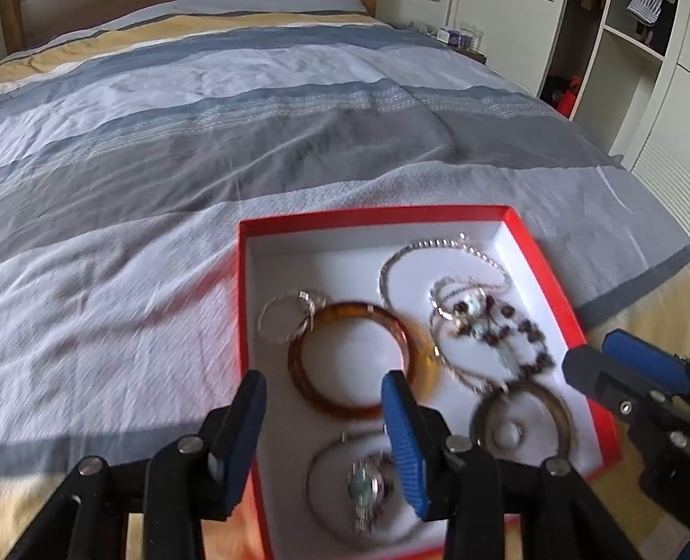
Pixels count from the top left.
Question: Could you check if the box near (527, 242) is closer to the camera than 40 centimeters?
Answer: Yes.

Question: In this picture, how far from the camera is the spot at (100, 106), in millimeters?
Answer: Roughly 427 millimeters.

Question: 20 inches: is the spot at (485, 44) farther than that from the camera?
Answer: Yes.

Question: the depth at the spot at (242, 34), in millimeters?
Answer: Roughly 761 millimeters.

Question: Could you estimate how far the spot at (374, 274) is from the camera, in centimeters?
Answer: Roughly 24.1 centimeters.

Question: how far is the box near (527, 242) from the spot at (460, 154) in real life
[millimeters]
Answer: Roughly 166 millimeters.

